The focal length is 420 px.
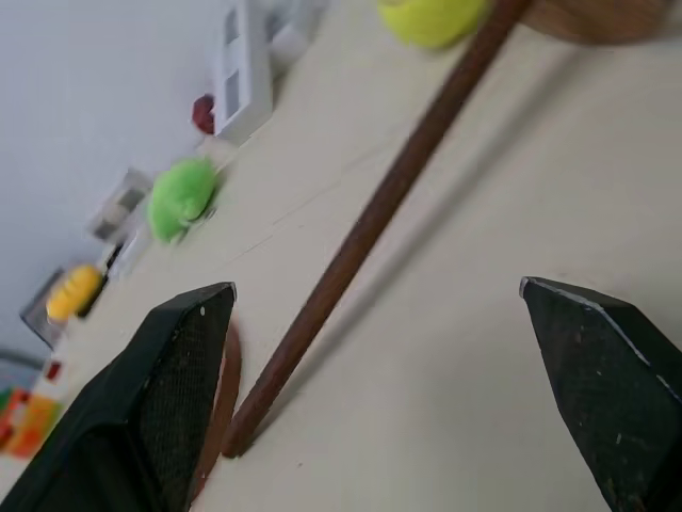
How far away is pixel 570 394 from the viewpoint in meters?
0.08

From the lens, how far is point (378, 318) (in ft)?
0.59

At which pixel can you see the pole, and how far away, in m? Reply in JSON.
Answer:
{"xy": [374, 220], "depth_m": 0.164}

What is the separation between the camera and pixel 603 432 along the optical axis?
2.82 inches

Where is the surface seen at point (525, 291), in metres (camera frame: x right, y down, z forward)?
(0.046, 0.009, 0.101)

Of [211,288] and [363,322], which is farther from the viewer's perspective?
[363,322]

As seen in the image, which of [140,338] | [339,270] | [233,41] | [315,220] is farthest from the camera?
[233,41]

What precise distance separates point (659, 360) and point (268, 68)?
0.49 metres

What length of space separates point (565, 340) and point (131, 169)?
763 mm

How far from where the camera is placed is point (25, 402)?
0.47 meters

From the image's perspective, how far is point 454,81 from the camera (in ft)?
0.50

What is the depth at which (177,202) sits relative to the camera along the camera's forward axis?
460 millimetres

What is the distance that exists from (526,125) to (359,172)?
0.11 metres

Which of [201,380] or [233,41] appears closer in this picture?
[201,380]

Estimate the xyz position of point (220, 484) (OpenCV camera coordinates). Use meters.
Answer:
(-0.056, 0.111, 0.203)

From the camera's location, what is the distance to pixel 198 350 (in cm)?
7.9

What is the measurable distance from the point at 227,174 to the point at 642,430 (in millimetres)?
476

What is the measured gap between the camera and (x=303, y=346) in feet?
0.59
